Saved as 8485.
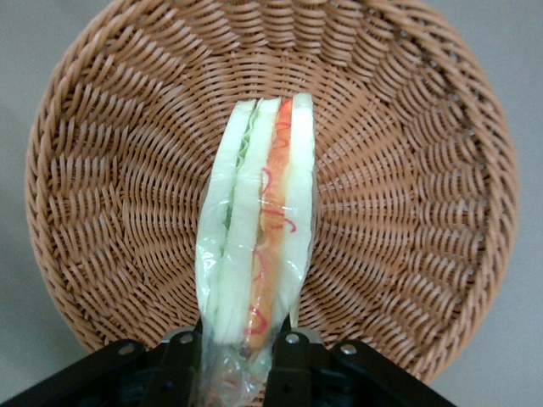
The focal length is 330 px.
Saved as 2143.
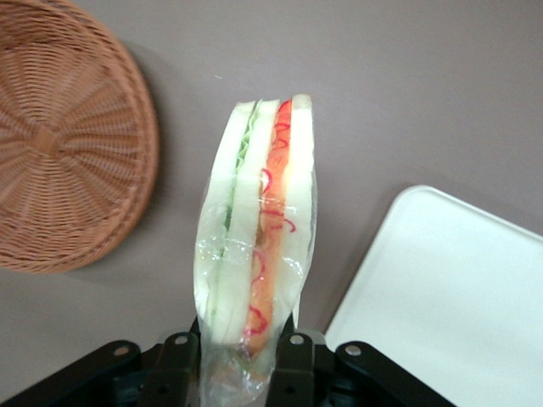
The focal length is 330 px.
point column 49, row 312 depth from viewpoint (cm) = 43.5
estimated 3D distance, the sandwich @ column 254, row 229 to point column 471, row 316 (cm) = 37.9
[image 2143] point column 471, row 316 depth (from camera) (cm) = 39.9
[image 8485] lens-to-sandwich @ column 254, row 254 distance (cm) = 14.0
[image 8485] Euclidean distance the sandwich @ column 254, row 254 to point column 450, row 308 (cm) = 13.6
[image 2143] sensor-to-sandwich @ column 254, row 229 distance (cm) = 14.1
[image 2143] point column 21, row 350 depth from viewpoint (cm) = 44.6
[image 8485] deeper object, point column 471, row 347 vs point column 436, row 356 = point column 471, row 347
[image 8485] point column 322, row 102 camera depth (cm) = 21.7
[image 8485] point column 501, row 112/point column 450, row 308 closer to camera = point column 501, row 112
